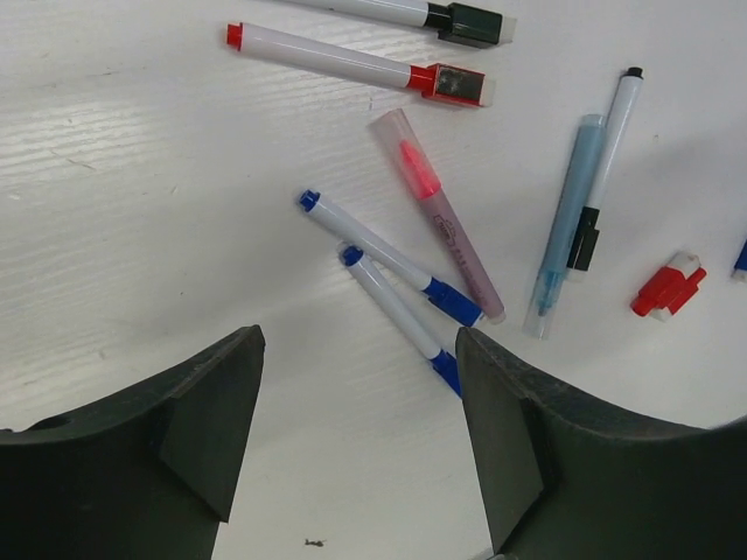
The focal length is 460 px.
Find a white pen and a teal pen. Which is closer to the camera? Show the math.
White pen: pixel (320, 209), depth: about 19.0 cm
Teal pen: pixel (590, 139), depth: about 22.4 cm
Compare the depths: 19.0 < 22.4
Answer: white pen
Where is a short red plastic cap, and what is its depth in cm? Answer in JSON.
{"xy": [235, 32], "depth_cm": 16.0}
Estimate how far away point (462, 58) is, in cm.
19.8
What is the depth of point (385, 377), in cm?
23.3
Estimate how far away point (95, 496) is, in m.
0.063
